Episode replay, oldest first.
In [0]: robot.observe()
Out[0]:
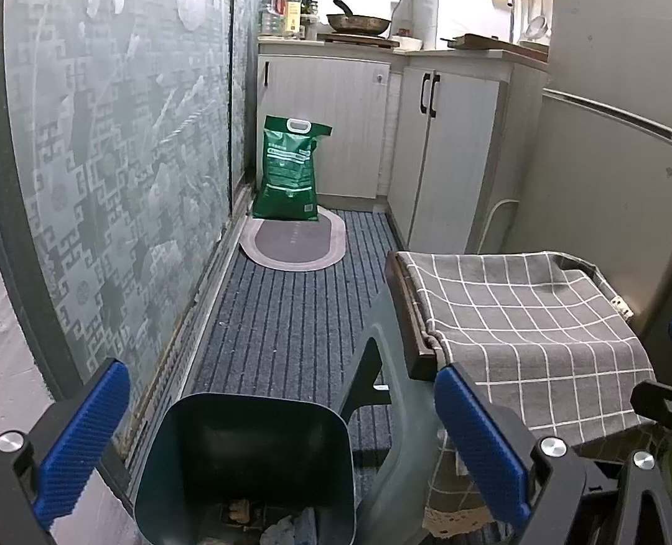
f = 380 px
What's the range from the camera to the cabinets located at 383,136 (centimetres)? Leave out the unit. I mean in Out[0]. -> 154.5
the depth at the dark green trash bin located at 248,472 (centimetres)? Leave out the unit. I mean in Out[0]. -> 51.1
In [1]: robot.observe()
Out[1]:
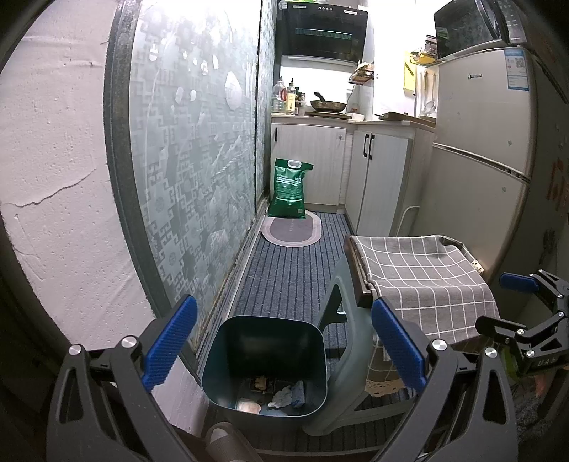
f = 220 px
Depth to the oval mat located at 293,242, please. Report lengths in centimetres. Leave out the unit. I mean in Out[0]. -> 139.9
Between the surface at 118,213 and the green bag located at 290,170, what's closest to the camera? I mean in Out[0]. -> surface at 118,213
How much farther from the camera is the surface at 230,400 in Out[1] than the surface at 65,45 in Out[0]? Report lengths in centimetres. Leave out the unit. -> 19.6
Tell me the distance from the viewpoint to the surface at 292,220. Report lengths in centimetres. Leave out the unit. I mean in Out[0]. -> 155.8
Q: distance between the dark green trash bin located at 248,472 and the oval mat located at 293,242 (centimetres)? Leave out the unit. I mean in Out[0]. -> 98.0
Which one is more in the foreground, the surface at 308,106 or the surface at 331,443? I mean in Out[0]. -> surface at 331,443
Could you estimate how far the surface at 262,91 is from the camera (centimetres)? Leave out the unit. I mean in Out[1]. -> 123.8
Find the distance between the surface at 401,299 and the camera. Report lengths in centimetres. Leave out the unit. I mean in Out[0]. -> 36.9
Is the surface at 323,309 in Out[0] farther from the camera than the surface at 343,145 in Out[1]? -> no
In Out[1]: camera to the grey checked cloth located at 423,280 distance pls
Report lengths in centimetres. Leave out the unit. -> 32.2
